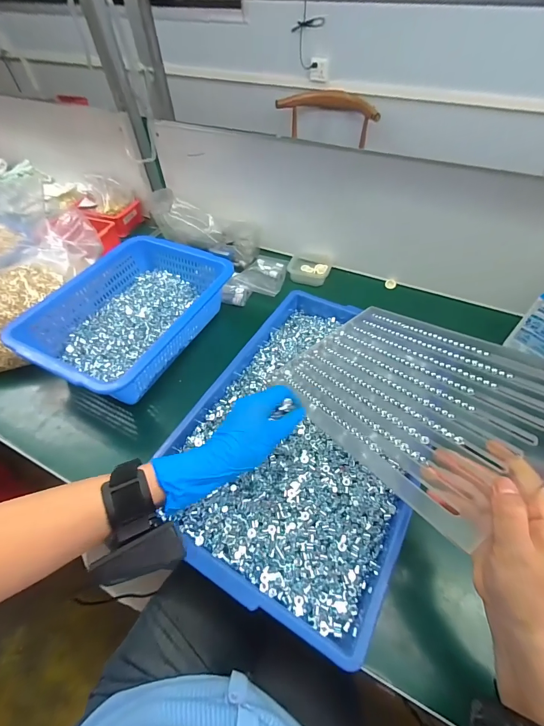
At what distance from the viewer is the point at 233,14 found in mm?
1639

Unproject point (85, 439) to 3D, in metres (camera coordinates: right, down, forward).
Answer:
(-0.269, 0.110, 0.484)

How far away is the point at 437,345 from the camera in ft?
1.376

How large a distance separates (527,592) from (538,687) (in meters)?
0.071

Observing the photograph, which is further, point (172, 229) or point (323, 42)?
point (323, 42)

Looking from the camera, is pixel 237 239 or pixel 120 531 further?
pixel 237 239

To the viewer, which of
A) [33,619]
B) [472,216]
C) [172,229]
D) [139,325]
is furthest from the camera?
[33,619]

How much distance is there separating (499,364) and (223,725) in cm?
43.5

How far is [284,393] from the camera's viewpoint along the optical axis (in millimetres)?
381

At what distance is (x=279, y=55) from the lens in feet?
5.501

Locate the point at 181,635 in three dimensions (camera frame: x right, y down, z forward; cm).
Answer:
(-11.5, 34.5, 42.6)

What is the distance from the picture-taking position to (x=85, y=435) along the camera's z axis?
0.484 metres

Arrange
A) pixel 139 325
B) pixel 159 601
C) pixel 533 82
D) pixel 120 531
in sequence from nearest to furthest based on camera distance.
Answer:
1. pixel 120 531
2. pixel 159 601
3. pixel 139 325
4. pixel 533 82

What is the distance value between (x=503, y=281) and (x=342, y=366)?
1.969ft

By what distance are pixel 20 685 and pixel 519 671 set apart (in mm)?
1260

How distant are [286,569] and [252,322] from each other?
42.6cm

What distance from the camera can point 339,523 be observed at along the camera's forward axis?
1.221 ft

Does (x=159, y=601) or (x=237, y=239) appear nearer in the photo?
(x=159, y=601)

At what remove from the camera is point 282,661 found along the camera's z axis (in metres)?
0.424

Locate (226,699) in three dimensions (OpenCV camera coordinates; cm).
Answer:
(-4.4, 33.0, 33.0)

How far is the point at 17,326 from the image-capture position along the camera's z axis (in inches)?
19.16

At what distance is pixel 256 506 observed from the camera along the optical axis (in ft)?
1.283

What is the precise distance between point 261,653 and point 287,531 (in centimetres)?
19.4
